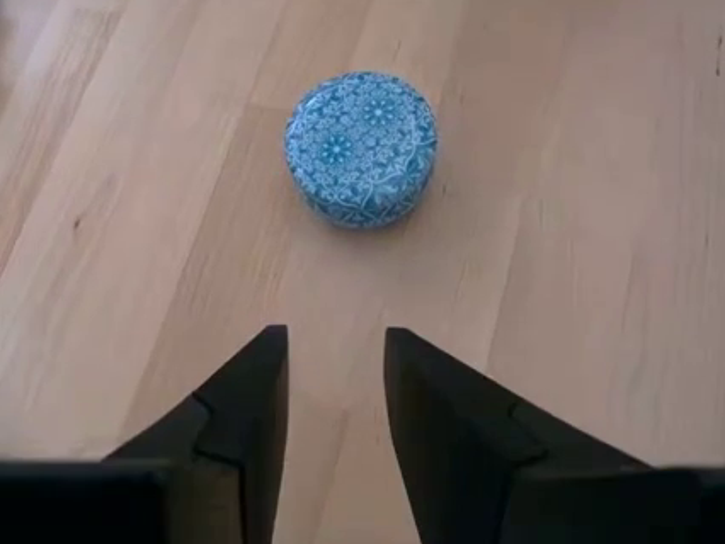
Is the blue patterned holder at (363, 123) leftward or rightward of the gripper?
Right.
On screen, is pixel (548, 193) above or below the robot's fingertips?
Above.
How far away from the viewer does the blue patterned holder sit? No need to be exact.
22 cm.
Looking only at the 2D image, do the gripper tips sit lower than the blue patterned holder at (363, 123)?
Yes.
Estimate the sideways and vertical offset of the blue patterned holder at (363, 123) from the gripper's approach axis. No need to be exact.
Right 2 cm; up 3 cm.
